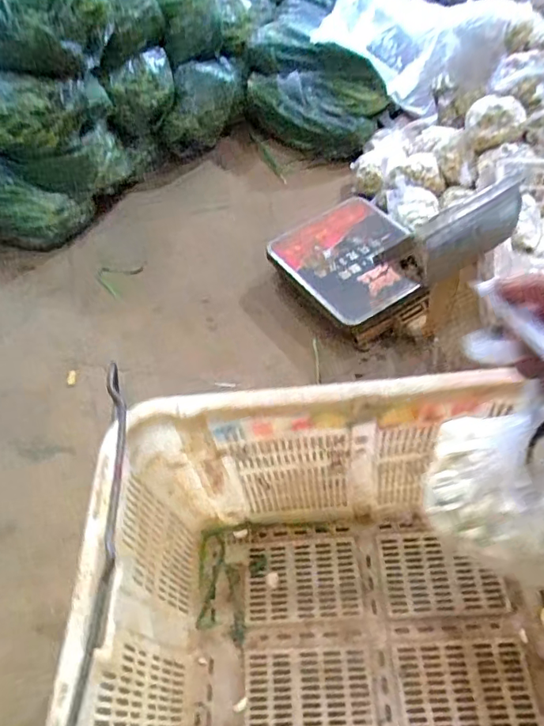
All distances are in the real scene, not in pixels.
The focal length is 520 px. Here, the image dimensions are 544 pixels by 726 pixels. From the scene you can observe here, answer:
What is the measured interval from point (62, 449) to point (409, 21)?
5.100 ft

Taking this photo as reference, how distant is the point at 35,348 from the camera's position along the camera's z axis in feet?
3.99

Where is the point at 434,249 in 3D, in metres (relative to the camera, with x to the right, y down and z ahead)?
(0.249, -0.174, 0.794)

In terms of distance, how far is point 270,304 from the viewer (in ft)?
4.11

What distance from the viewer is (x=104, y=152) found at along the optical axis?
4.517 ft

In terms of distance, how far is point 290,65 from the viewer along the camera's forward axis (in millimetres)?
1499

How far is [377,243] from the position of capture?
1.20m

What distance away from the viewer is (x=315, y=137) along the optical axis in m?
1.49

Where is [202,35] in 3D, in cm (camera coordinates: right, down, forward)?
(-20.3, -96.1, 151.8)

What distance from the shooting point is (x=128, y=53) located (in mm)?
1336

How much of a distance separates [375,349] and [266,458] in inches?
17.08

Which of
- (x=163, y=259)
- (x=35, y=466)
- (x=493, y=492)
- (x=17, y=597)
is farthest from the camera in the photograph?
(x=163, y=259)

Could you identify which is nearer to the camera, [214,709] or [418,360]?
[214,709]

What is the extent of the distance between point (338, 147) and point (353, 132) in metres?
0.06

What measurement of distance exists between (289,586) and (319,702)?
167 millimetres

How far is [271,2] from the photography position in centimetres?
161.2

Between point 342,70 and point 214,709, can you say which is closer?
point 214,709

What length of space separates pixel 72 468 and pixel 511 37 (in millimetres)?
1515

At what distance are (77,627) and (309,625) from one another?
0.41 m

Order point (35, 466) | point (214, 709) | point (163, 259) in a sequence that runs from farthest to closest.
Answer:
point (163, 259) > point (35, 466) > point (214, 709)

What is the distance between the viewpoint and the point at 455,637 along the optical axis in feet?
2.58

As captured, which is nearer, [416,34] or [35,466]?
[35,466]

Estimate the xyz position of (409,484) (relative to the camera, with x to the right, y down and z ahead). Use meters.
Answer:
(0.229, 0.201, 0.858)
